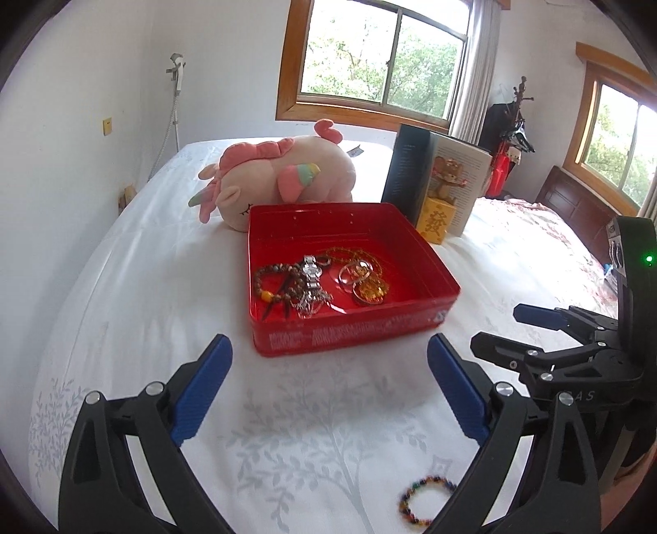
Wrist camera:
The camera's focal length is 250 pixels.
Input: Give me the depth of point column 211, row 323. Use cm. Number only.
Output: 28.9
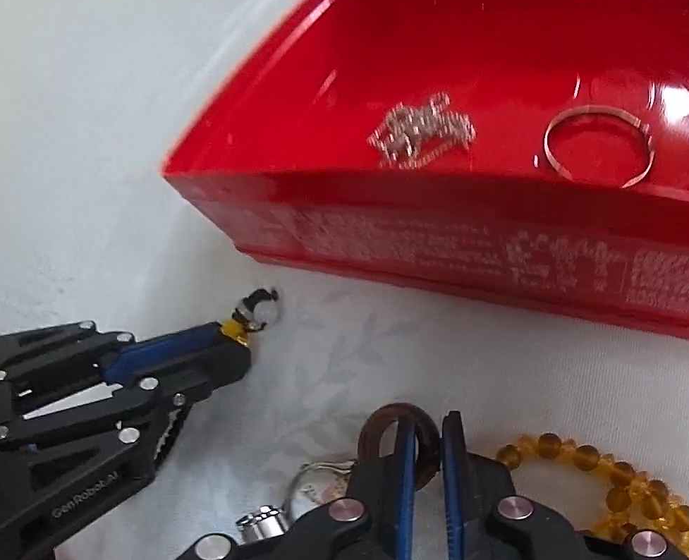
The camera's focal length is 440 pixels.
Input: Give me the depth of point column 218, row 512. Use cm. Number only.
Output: 15.9
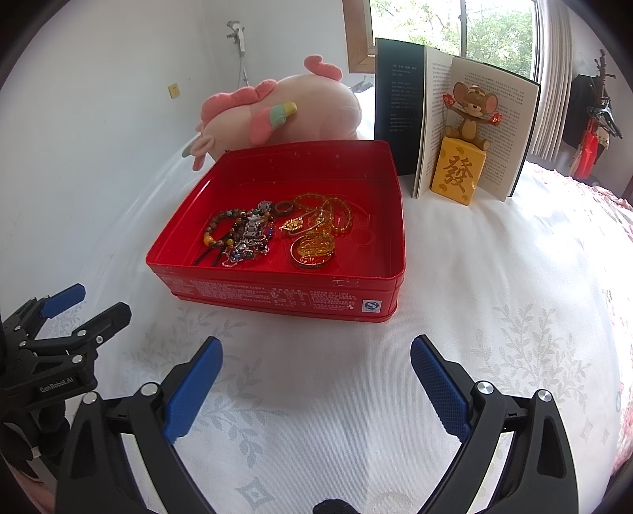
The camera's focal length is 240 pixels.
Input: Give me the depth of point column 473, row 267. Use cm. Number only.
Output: 23.0
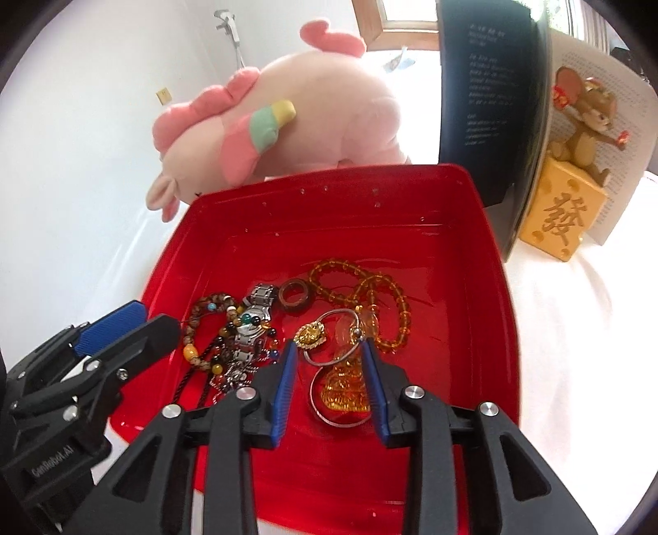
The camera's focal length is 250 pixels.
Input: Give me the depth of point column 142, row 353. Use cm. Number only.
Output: 8.4
